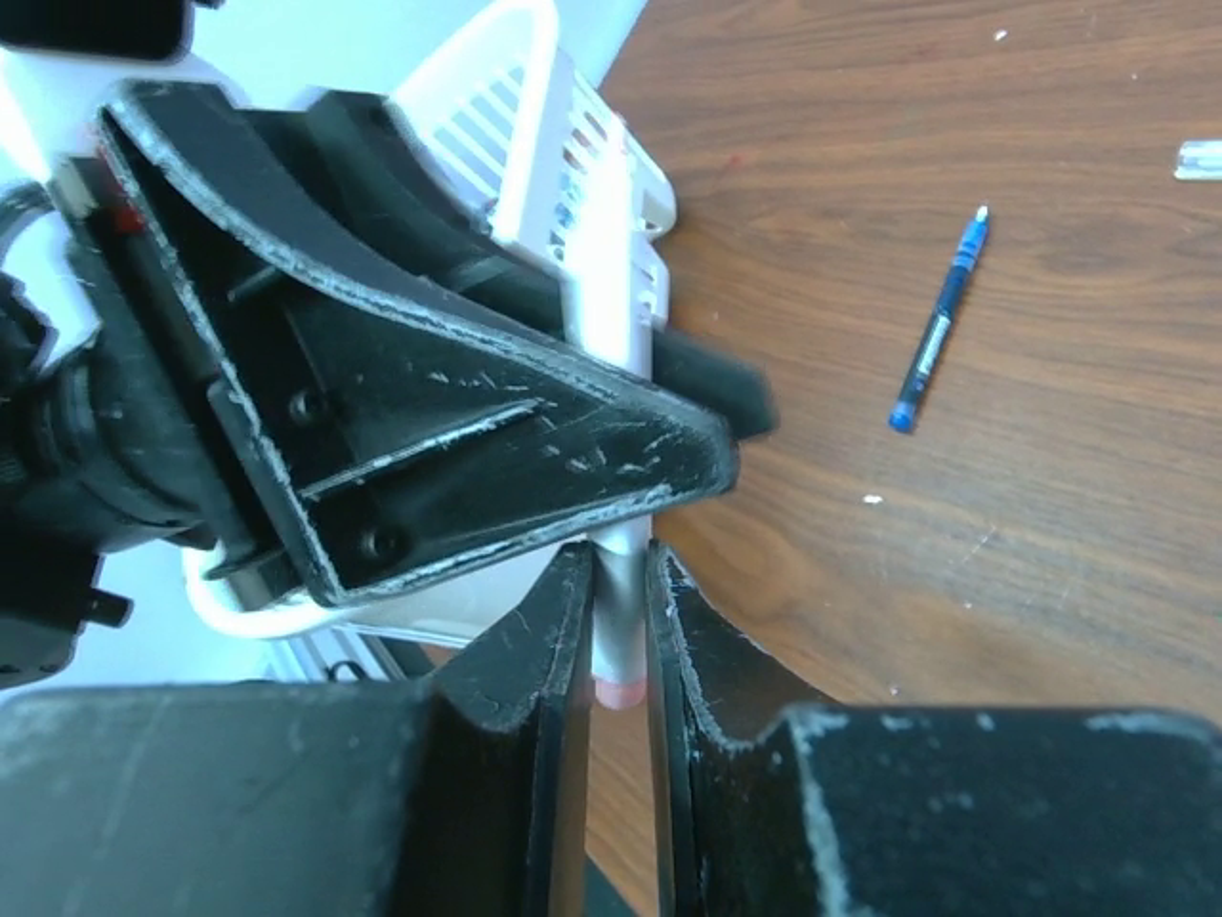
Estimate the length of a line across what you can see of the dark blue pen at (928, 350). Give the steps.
True size ≈ 12.3 cm
Edge pixels: (898, 431), (984, 204)
Size in pixels = √((984 − 898)² + (431 − 204)²) = 243 px
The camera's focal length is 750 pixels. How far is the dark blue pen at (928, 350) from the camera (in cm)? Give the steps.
Distance from the camera = focal length × true size / size in pixels = 750 × 12.3 / 243 = 38.0 cm
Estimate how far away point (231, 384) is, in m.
0.132
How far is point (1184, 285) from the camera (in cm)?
29.8
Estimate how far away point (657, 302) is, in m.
0.481
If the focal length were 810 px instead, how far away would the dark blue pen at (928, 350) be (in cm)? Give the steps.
Distance from the camera = focal length × true size / size in pixels = 810 × 12.3 / 243 = 41.0 cm
